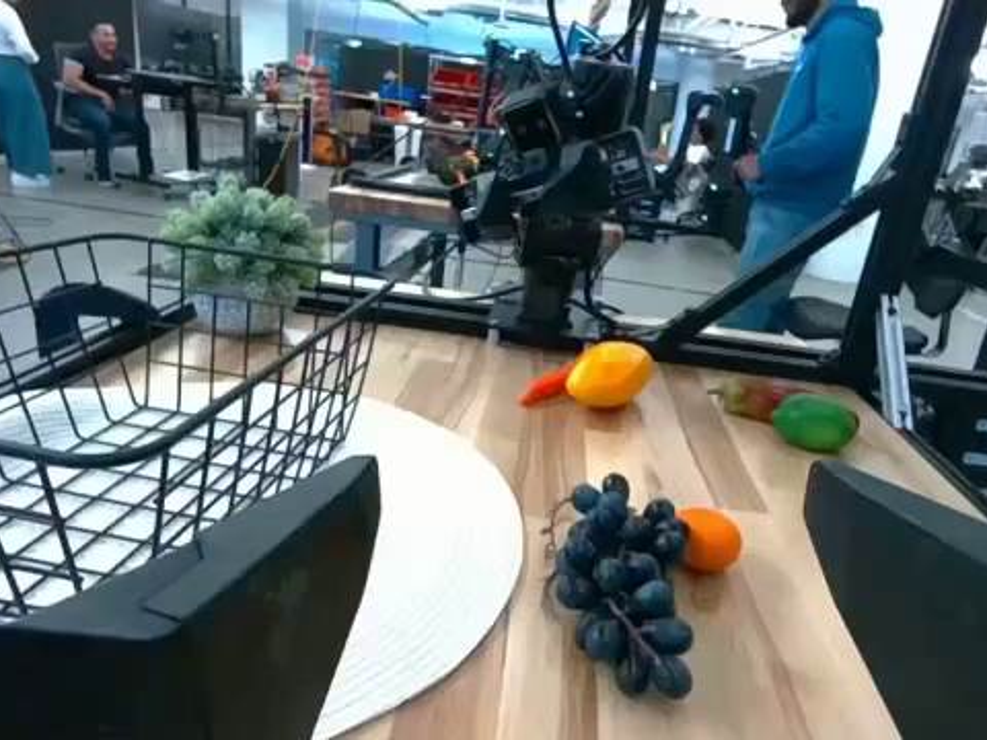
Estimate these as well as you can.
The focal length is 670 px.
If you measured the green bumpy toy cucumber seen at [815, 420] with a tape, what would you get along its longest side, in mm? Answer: 70
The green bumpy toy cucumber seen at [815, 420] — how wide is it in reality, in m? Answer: 0.048
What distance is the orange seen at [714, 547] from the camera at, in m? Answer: 0.394
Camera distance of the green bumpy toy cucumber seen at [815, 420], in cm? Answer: 58.5
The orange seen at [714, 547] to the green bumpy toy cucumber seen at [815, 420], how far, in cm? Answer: 24.3
